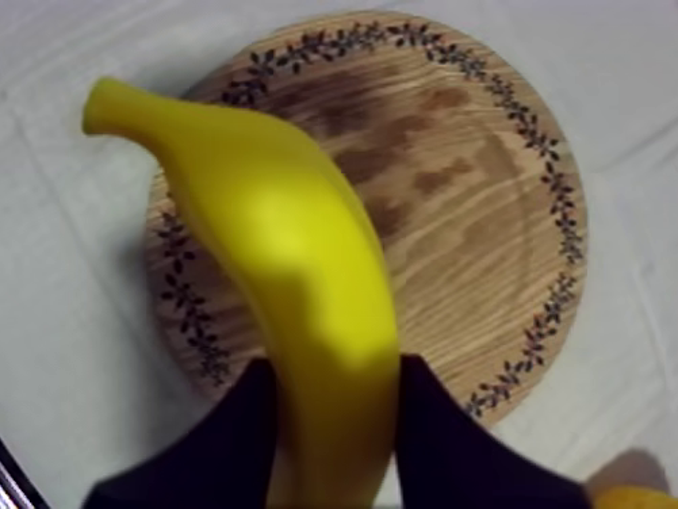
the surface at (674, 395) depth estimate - 39 centimetres
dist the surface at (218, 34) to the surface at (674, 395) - 48 centimetres
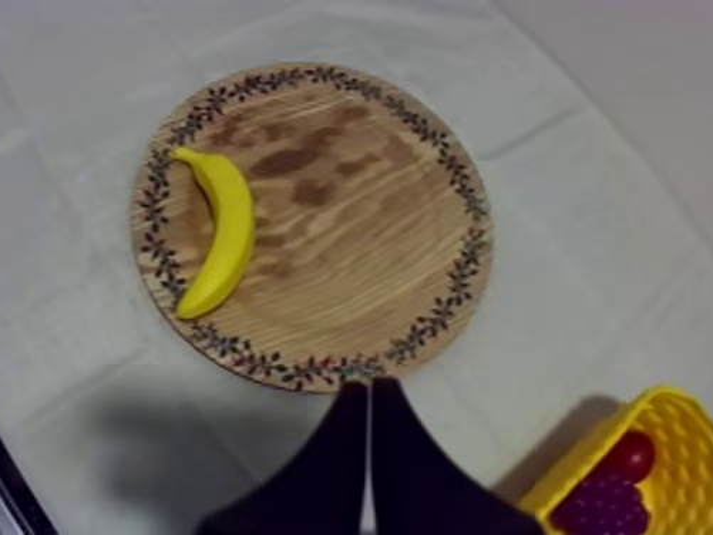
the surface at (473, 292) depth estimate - 44 centimetres
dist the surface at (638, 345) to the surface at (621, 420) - 17 centimetres
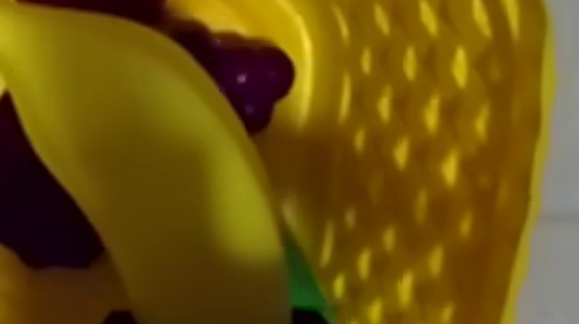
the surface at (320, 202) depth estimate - 23 centimetres
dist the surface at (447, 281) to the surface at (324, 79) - 9 centimetres
